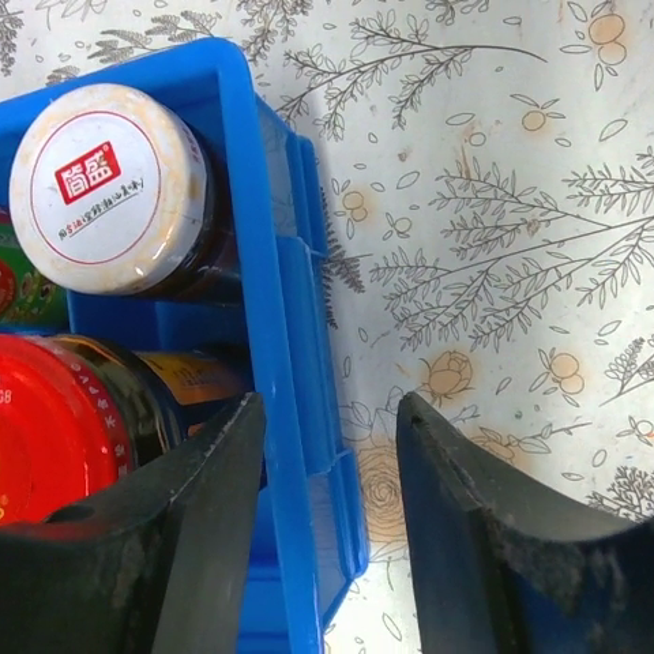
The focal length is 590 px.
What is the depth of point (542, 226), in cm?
23.2
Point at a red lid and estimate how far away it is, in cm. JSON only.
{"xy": [6, 395], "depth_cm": 12.9}
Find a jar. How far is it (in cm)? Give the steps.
Position in the image: (119, 183)
Edges: (10, 194), (228, 194)
Span in pixels = 228 − 10 = 218 px
Actual span ≈ 6.6 cm
Distance from the camera = focal length × actual span ÷ span in pixels = 590 × 6.6 ÷ 218 = 17.9 cm
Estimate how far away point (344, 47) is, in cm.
25.4
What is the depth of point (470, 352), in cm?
23.9
